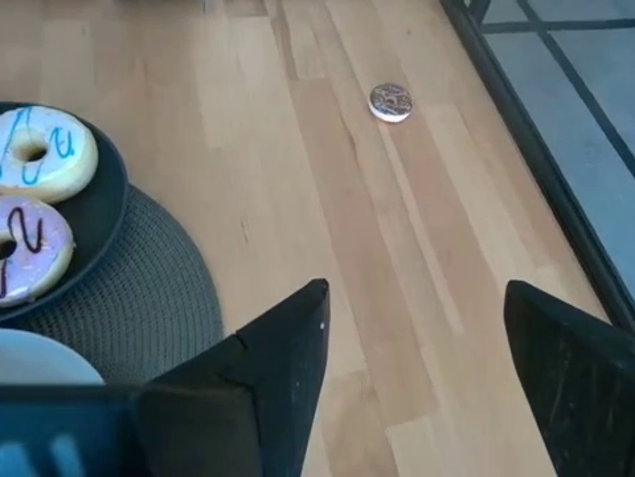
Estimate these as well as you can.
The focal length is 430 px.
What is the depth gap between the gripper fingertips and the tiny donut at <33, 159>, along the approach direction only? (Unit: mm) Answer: ~247 mm
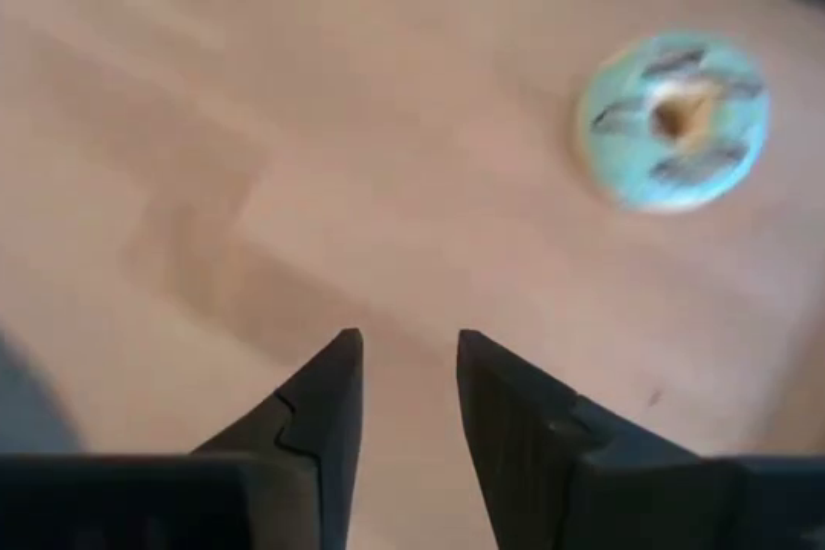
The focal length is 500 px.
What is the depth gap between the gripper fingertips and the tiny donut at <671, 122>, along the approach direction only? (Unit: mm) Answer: ~131 mm
